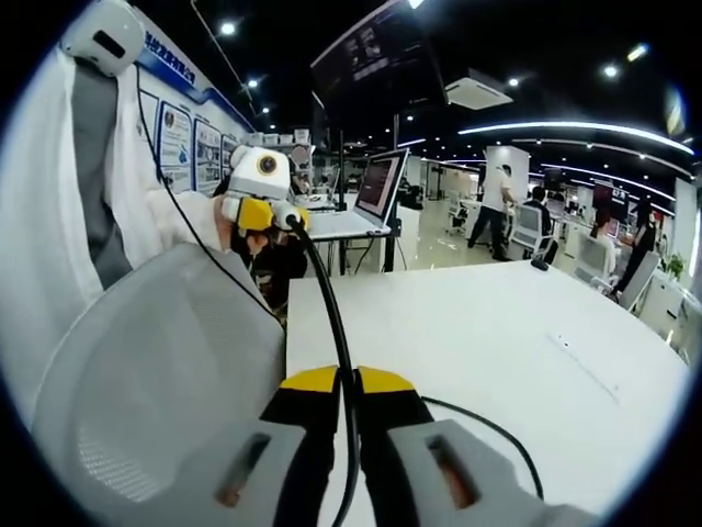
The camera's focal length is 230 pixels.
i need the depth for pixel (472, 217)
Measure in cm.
The camera is 352.6cm from pixel (472, 217).

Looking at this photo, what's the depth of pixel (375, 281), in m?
Estimated at 0.674m.

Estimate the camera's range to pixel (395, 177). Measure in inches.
Roughly 24.6in.

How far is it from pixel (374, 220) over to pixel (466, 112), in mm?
Approximately 4676mm.

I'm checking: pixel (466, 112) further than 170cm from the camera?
Yes.

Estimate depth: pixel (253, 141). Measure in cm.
Approximately 388.6cm.

